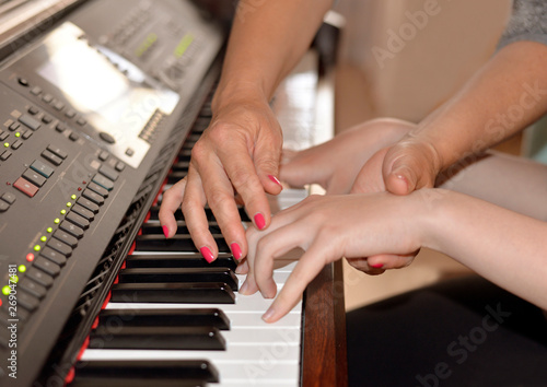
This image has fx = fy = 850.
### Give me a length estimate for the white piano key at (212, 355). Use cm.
Approximately 13.8 centimetres.

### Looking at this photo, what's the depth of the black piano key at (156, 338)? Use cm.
Approximately 54.8 centimetres.

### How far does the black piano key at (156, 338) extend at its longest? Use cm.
Approximately 8.7 centimetres.

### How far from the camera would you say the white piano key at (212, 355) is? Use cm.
Approximately 53.9 centimetres.

